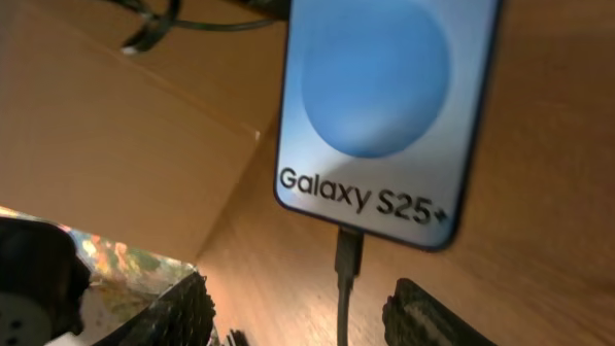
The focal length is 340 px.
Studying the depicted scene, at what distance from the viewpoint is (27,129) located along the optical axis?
2.178ft

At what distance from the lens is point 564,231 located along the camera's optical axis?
11.49 inches

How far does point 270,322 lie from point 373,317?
0.215m

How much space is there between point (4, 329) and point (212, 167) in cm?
66.2

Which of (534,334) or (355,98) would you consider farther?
(534,334)

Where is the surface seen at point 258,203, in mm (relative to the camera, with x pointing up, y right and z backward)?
(-69, -113, -758)

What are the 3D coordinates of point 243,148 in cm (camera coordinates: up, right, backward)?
(6.4, -16.9, -88.0)

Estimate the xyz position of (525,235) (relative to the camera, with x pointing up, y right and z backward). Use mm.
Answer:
(-58, 204, -314)

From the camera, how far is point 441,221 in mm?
110

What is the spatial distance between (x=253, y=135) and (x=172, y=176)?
0.750ft

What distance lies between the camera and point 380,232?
0.121 m

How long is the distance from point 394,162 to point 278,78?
793 mm

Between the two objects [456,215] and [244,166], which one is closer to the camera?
[456,215]

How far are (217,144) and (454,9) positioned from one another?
2.595 ft

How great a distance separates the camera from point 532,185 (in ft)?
1.073

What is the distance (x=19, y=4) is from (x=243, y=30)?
0.425 m

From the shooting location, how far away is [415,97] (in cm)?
11.1

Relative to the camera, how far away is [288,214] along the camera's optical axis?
2.102 feet

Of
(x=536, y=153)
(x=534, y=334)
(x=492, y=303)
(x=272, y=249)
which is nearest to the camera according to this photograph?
(x=534, y=334)

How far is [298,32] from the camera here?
131 mm

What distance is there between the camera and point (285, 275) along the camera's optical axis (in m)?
0.570

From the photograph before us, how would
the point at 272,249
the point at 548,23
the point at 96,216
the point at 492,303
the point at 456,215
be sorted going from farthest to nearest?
the point at 96,216, the point at 272,249, the point at 548,23, the point at 492,303, the point at 456,215

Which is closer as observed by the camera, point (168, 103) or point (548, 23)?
point (548, 23)
